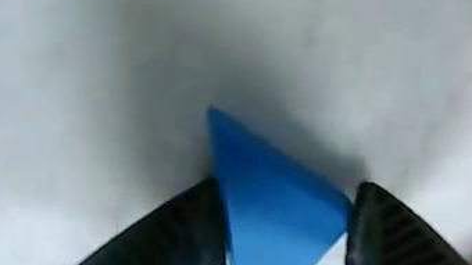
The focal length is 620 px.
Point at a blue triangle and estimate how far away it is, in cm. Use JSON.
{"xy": [267, 228], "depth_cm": 11.0}
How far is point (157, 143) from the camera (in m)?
0.11
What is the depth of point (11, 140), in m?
0.11
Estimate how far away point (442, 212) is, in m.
0.13
